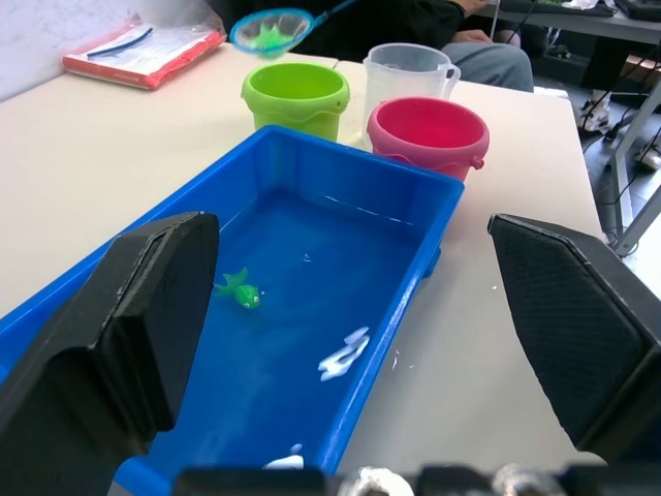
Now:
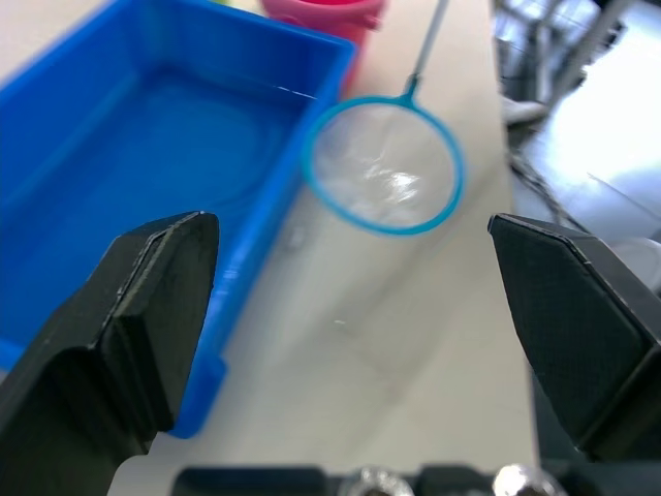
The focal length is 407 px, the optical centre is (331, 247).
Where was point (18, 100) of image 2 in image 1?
[167, 219]
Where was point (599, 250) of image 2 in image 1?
on the gripper
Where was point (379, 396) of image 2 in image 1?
out of view
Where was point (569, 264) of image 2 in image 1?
on the gripper
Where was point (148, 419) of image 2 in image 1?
on the gripper
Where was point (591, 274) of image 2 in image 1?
on the gripper
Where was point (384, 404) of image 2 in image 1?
out of view
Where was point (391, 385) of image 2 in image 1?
out of view
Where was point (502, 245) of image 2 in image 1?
on the gripper
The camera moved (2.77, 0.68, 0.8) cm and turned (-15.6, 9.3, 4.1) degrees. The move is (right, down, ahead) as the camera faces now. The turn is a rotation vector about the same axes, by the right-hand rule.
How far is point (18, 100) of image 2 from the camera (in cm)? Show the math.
In image 1: (167, 219)
Lens distortion: too large to triangulate
Estimated depth ≈ 24.9 cm
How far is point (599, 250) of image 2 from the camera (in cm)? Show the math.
In image 1: it moves with the camera, so can't triangulate
Estimated depth ≈ 7.0 cm
